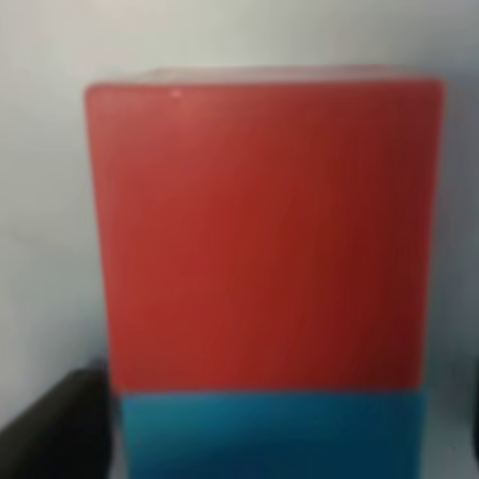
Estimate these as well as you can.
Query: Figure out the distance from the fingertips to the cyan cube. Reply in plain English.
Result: I estimate 2.8 centimeters.
